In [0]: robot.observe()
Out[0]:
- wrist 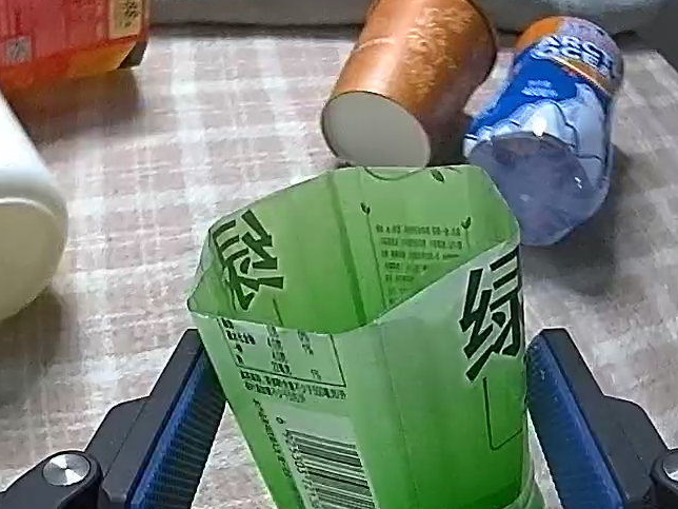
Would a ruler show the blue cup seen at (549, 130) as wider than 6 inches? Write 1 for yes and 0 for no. 0
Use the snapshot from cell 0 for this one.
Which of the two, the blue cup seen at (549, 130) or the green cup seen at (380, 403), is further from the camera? the blue cup
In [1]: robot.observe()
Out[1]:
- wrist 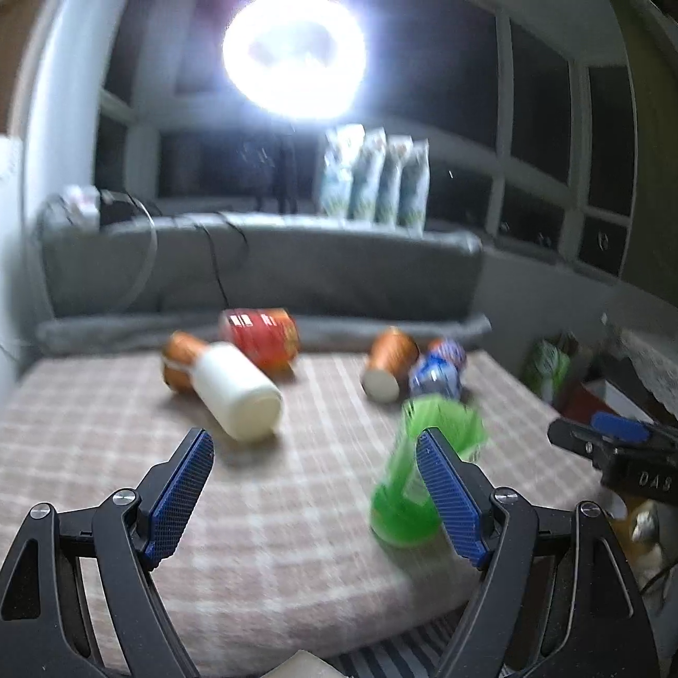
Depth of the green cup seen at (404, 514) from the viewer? ~7.9 inches
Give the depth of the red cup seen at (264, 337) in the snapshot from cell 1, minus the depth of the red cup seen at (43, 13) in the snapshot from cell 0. 6.3 inches
